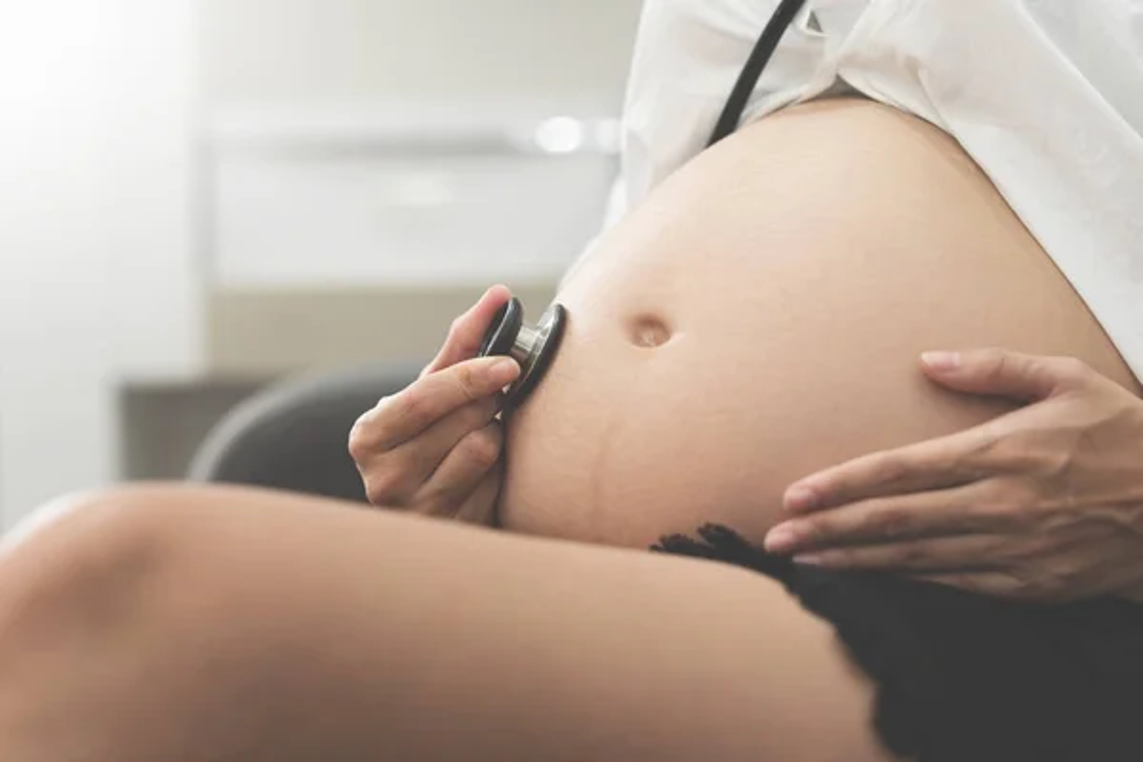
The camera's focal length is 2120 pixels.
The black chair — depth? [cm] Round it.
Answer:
120 cm
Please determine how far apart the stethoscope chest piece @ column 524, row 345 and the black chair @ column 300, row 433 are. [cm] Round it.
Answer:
37 cm
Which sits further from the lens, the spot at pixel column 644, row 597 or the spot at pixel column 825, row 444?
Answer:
The spot at pixel column 825, row 444
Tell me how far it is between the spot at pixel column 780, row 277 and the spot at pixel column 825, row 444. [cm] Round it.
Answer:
7 cm
